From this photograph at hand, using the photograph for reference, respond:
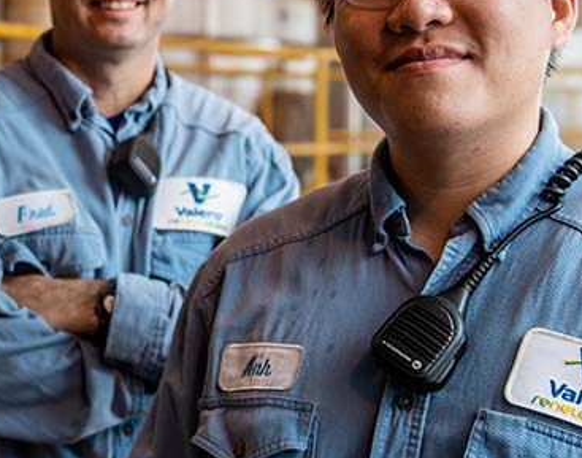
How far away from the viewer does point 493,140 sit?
1258mm

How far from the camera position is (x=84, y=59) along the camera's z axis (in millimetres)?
2251

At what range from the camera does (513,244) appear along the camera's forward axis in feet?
3.99

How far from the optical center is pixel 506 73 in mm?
1222

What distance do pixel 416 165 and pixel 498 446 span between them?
1.12 feet

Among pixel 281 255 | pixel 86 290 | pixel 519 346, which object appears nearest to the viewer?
pixel 519 346

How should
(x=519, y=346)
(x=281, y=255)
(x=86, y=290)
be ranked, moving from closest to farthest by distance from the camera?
1. (x=519, y=346)
2. (x=281, y=255)
3. (x=86, y=290)

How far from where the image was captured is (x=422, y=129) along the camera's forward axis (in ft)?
4.01

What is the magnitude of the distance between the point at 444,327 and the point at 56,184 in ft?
3.87

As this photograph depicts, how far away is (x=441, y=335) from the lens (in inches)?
45.5

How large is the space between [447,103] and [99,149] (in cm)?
114

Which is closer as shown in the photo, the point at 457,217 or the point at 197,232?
the point at 457,217

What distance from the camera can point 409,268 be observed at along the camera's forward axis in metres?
1.28

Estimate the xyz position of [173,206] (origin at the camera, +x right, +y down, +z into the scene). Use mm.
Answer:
(-227, -43, 2202)

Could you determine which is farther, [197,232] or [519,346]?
[197,232]

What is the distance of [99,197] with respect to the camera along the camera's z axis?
2.19 metres

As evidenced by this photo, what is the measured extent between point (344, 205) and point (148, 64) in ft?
3.40

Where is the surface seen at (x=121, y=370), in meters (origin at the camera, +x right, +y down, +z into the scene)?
(-0.30, 0.25, 2.04)

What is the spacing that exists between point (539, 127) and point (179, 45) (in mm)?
4427

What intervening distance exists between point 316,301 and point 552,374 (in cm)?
29

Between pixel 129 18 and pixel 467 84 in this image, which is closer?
pixel 467 84

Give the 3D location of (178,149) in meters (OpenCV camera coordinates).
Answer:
(-0.23, -0.16, 2.27)

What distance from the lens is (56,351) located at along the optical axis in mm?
2019
